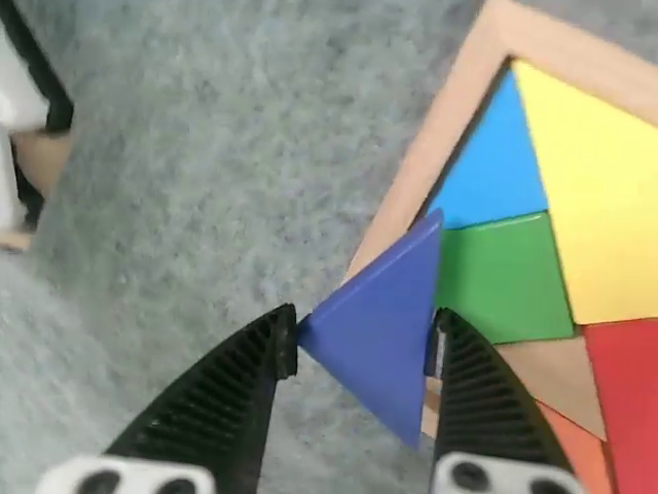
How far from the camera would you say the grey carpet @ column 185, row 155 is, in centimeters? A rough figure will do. Approx. 16 centimeters
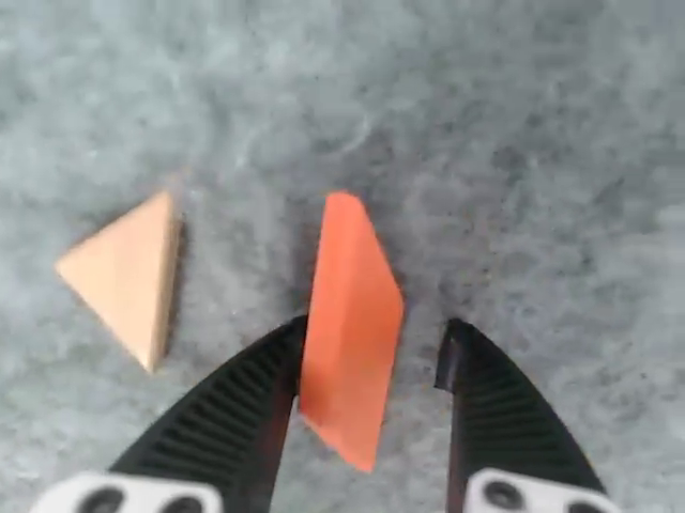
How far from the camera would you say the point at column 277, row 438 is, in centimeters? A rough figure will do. Approx. 10 centimeters
